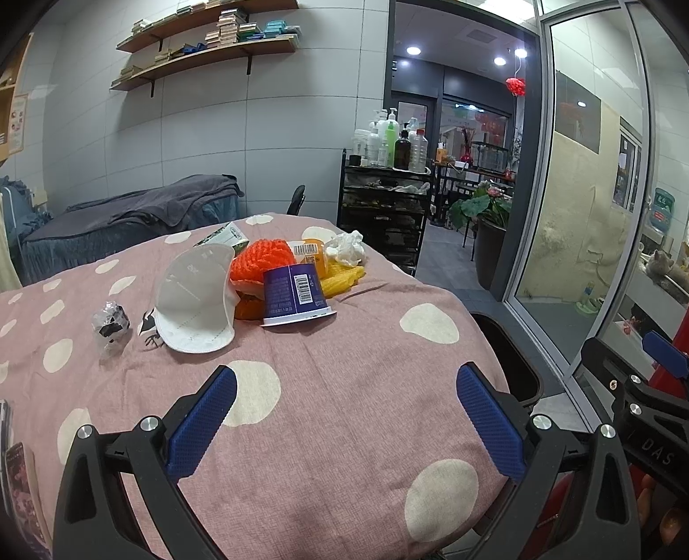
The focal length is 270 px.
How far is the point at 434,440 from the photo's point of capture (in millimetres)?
164

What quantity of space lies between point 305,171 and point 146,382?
135.6 centimetres

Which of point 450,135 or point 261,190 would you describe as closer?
point 261,190

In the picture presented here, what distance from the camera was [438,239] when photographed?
3316 mm

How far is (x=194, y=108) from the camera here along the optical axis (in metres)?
1.166

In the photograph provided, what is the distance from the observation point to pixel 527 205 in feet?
4.578

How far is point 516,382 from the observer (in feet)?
1.613

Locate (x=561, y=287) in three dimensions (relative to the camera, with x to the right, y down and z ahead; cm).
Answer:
(166.9, 4.1, 160.8)

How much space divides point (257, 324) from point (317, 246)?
13.9cm

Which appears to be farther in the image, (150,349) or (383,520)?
(150,349)

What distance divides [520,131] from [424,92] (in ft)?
5.866

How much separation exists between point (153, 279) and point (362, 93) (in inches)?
51.55

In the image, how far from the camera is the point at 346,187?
94.6 centimetres

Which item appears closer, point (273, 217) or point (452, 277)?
point (273, 217)

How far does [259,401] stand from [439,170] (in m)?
4.559

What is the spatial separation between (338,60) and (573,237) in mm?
1916

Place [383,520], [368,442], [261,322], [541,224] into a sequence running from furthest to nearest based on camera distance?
1. [541,224]
2. [261,322]
3. [368,442]
4. [383,520]

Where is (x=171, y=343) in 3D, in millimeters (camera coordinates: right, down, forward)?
(-175, 62, 229)

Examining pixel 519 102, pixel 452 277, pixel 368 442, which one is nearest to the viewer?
pixel 368 442

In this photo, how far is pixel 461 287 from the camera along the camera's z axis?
214.6cm

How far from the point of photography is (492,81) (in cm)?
326.6

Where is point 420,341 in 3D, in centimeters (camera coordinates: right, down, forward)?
(7.3, 5.8, 24.8)

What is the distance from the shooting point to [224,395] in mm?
94
